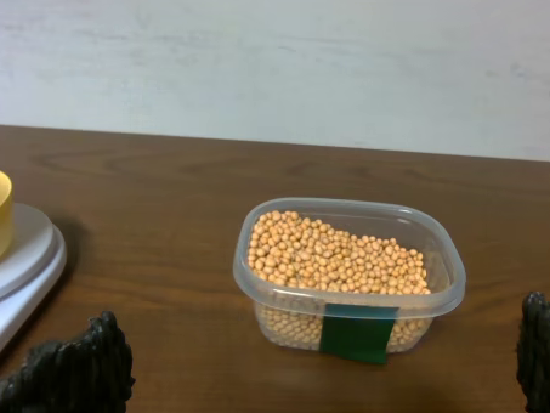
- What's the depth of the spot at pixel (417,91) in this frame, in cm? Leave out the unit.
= 55.3
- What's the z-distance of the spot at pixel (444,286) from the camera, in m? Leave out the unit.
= 0.261
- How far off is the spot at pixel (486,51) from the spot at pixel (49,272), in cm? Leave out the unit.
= 57.2
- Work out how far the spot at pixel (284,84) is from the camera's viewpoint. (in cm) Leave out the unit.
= 56.3
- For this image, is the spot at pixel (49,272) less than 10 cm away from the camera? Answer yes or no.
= No.
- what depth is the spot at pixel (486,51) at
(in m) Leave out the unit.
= 0.517
